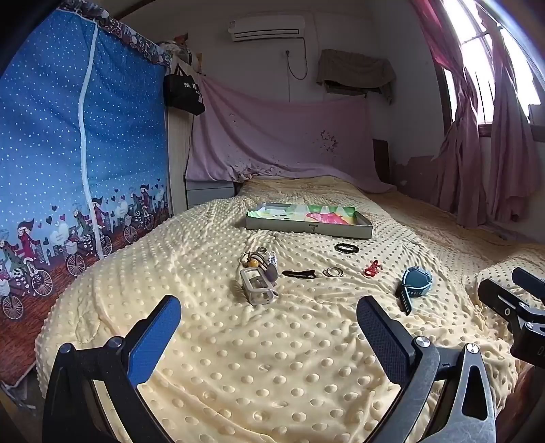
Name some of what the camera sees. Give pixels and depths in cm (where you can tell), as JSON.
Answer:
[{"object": "black hair clip", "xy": [299, 273], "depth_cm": 35.9}, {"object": "red trinket", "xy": [372, 268], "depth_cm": 35.7}, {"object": "shallow open box", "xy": [308, 220]}, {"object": "grey watch case", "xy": [256, 285], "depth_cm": 29.7}, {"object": "cream dotted bedspread", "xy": [273, 358], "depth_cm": 18.9}, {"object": "pink sheet", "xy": [279, 140], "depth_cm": 181.3}]

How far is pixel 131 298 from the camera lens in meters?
0.23

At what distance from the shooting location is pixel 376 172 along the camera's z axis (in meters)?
1.80

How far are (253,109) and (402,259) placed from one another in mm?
1928

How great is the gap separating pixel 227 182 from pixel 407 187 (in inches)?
62.69

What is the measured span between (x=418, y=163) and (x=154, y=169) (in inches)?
77.62

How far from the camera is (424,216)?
37.99 inches

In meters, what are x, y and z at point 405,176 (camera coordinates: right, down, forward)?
(1.261, -0.569, 1.579)

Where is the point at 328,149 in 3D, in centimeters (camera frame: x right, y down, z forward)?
(55.9, -83.5, 181.2)

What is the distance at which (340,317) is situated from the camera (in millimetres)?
239

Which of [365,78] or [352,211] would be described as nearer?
[352,211]

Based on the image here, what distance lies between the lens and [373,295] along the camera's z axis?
279mm

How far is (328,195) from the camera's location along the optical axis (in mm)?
1179

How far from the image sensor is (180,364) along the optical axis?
6.88 inches

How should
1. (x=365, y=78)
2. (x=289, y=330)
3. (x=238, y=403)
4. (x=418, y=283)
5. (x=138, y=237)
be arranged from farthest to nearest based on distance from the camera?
(x=365, y=78), (x=138, y=237), (x=418, y=283), (x=289, y=330), (x=238, y=403)

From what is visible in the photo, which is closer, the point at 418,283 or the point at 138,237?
the point at 418,283

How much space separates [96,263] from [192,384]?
1.068ft

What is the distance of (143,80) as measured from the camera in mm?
835
